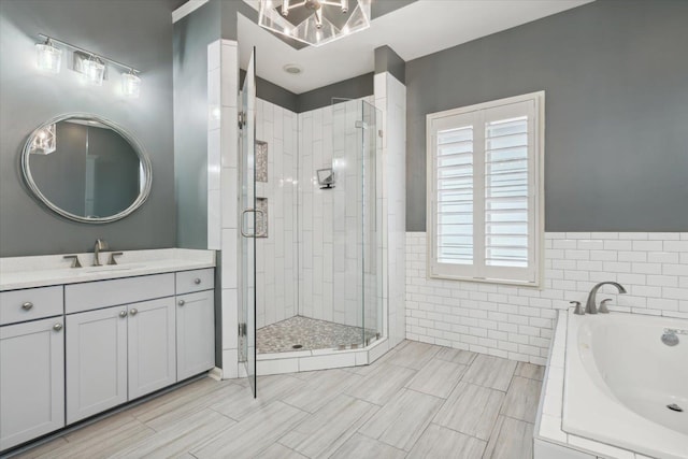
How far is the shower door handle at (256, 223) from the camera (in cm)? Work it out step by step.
Edges: (253, 207), (253, 238)
True span: about 21.9 cm
Span in pixels = 238 - 207 = 31 px
Focal length: about 330 px
Distance from the camera = focal length * true span / span in pixels = 330 * 21.9 / 31 = 233.1 cm
